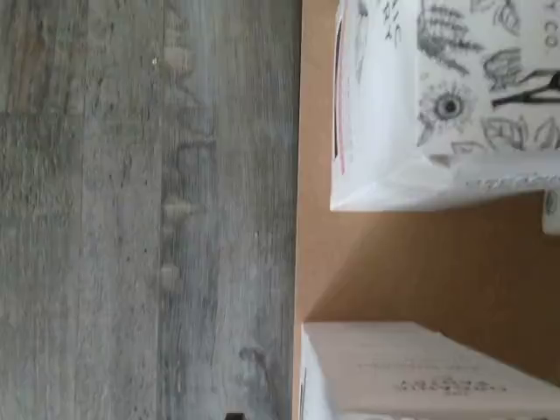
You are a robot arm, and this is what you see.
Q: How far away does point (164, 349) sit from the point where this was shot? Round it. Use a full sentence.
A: Point (164, 349) appears at a camera distance of 0.37 meters.
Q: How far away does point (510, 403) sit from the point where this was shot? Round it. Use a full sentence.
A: Point (510, 403) appears at a camera distance of 0.13 meters.
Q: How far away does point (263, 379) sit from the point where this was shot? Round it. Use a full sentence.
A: Point (263, 379) appears at a camera distance of 0.37 meters.
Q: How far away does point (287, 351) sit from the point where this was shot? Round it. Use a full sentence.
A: Point (287, 351) appears at a camera distance of 0.38 meters.
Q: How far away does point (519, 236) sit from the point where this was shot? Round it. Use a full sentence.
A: Point (519, 236) appears at a camera distance of 0.31 meters.
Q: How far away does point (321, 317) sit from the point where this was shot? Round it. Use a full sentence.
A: Point (321, 317) appears at a camera distance of 0.31 meters.
